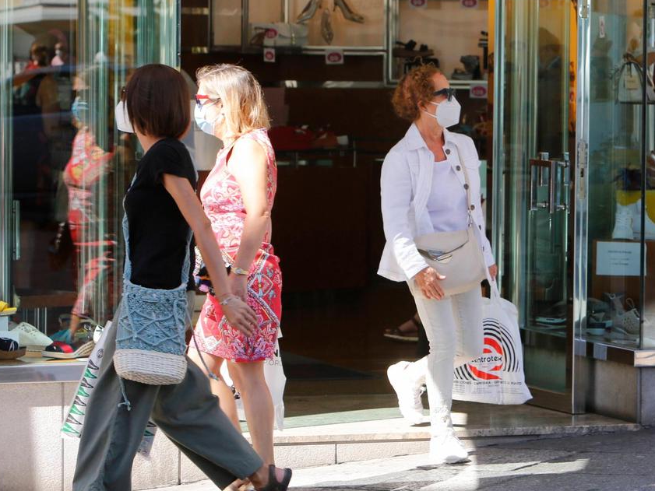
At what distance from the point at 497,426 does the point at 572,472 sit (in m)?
1.67

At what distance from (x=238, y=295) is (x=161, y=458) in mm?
2329

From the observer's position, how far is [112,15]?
13259 mm

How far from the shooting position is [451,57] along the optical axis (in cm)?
2832

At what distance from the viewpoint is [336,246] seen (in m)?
24.9

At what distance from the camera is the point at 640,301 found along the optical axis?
14341 millimetres

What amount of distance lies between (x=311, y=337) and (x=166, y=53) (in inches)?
295

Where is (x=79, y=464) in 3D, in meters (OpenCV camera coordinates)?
(-0.88, 0.78, 9.82)

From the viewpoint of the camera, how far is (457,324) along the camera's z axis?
42.8 feet

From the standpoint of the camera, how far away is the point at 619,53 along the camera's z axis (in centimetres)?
1446

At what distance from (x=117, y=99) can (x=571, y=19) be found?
2.70m

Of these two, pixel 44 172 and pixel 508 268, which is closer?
pixel 44 172

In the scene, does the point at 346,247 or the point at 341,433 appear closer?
the point at 341,433

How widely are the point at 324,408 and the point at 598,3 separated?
2.56 m

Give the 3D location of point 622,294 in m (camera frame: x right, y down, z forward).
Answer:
(1.55, 0.26, 14.49)

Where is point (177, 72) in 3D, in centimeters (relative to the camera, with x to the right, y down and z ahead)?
(-55, -63, 1013)

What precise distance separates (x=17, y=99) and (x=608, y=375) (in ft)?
11.4

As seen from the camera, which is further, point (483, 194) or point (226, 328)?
point (483, 194)

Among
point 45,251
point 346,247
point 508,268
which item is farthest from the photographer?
point 346,247

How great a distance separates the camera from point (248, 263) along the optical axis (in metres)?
10.6

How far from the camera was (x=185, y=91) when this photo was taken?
1013cm

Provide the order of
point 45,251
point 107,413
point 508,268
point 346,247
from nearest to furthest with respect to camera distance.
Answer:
point 107,413 < point 45,251 < point 508,268 < point 346,247

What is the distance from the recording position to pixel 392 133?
26.8m
